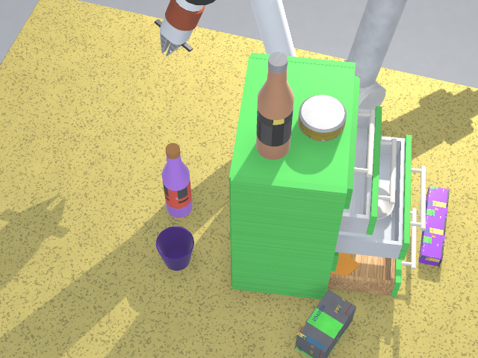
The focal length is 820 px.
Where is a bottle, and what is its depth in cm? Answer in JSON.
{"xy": [275, 110], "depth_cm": 132.8}
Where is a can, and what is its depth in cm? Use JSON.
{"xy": [322, 118], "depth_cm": 145.0}
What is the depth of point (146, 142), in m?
1.995
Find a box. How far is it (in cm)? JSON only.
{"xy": [434, 226], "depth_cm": 182.5}
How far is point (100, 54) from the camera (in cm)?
215.1
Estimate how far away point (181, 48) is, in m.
2.163
